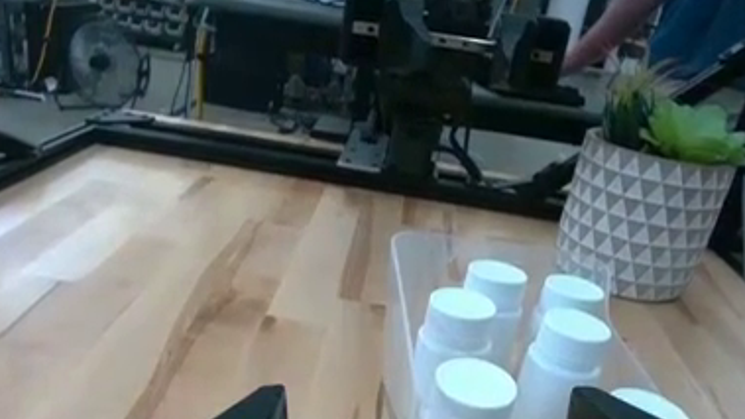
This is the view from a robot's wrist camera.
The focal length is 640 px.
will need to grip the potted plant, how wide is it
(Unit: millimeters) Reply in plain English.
About 145 mm, judging by the image.
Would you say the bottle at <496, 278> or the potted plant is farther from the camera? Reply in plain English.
It would be the potted plant.
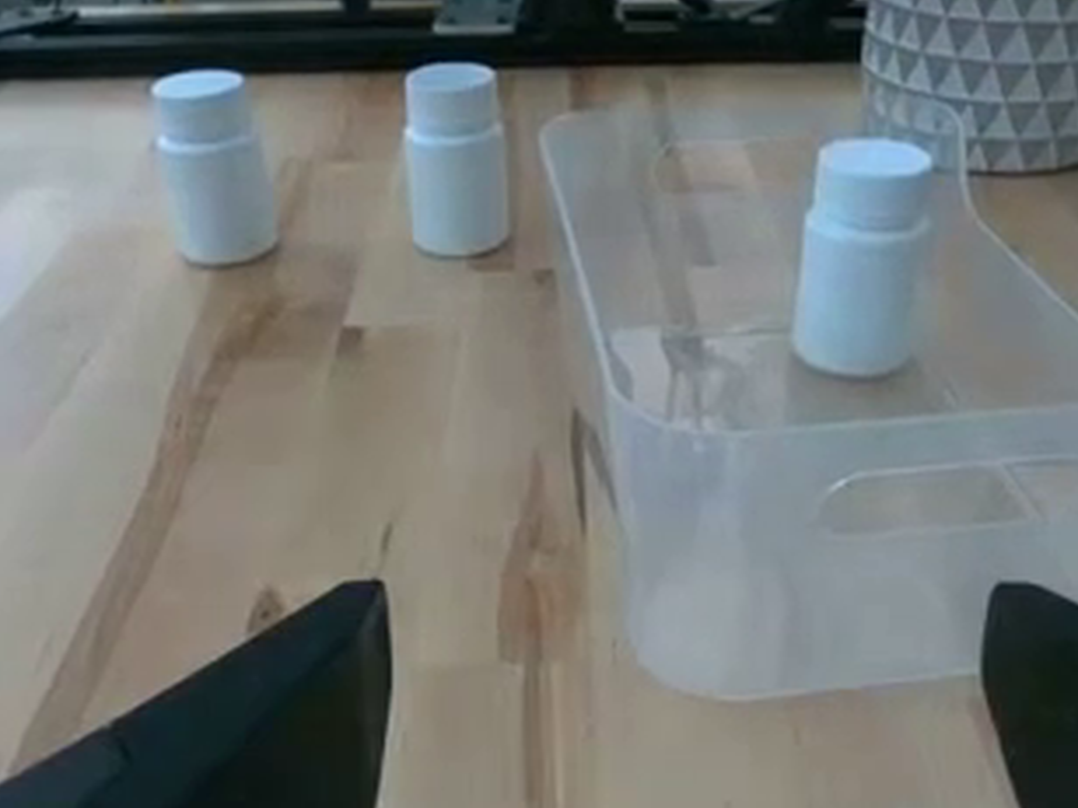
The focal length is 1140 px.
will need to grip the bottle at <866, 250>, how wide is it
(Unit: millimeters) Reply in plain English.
About 41 mm, judging by the image.
